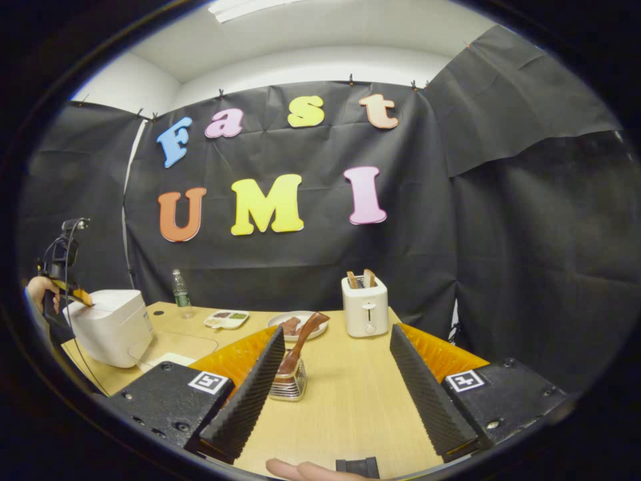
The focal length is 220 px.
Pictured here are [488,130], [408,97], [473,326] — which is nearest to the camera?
[488,130]

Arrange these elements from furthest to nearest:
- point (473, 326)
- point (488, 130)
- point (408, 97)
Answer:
point (408, 97)
point (473, 326)
point (488, 130)

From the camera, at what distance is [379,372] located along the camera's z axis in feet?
1.291

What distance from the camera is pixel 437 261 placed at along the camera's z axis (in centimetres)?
96.0

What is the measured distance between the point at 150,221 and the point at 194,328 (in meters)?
0.831

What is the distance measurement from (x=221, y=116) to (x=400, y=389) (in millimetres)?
1603

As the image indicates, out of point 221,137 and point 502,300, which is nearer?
point 502,300

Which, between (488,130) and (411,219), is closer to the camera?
(488,130)

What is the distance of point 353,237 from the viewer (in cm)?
99.7

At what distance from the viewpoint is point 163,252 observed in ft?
3.284

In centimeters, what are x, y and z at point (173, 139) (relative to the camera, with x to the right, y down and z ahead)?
(-96.5, -74.0, 99.4)

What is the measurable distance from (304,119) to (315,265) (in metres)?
0.911

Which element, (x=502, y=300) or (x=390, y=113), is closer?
(x=502, y=300)

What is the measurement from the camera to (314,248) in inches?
39.47

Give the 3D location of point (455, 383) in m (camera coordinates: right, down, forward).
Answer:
(0.054, 0.067, 0.055)

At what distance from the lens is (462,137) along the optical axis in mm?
767

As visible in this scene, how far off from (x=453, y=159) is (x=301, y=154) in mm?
800

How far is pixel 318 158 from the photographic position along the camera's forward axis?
3.371ft

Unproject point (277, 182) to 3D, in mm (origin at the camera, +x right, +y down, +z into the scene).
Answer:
(-217, -326, 1021)

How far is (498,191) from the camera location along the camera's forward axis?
61.5cm

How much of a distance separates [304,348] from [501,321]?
781 millimetres

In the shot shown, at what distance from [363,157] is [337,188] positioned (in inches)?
9.43

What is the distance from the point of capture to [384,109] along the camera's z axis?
1.001 metres
